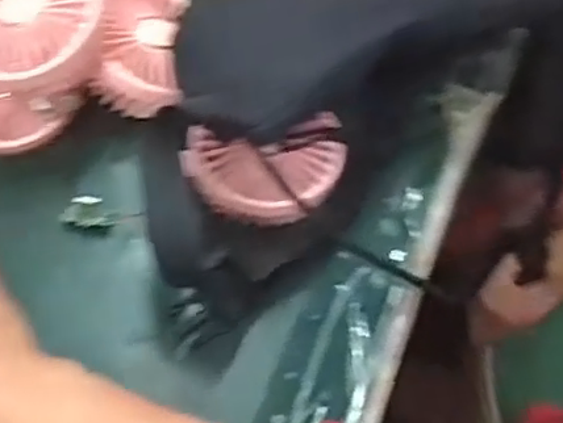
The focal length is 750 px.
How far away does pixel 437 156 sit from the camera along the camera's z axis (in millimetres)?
511

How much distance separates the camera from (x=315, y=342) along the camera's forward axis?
1.479 feet

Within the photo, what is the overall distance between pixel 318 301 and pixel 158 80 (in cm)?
16.5

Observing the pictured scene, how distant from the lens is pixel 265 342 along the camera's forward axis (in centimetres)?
44.4

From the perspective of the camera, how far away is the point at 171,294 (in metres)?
0.440

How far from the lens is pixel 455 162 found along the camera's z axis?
1.669ft

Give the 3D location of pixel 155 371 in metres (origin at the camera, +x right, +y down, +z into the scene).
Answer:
(-0.071, 0.089, 0.420)

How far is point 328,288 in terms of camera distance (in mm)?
460

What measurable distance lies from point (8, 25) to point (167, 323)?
19.7cm

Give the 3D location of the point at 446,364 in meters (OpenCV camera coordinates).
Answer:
(0.214, 0.202, 1.075)

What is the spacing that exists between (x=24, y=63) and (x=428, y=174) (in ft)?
0.880

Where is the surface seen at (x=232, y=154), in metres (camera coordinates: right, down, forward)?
(-0.030, -0.034, 0.442)

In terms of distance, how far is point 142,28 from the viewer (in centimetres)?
45.5

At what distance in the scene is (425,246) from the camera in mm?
482

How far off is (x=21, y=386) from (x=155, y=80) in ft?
0.663

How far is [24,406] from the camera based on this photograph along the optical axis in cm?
33.8
